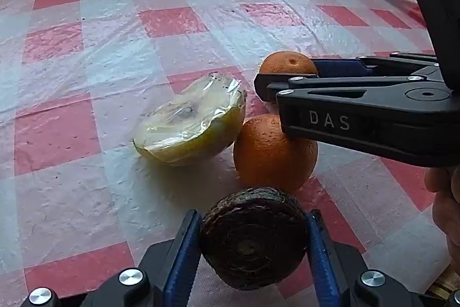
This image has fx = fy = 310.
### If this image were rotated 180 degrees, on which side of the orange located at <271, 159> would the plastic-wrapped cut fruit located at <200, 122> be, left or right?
Right

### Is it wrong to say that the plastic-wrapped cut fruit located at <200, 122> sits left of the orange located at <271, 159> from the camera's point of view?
No

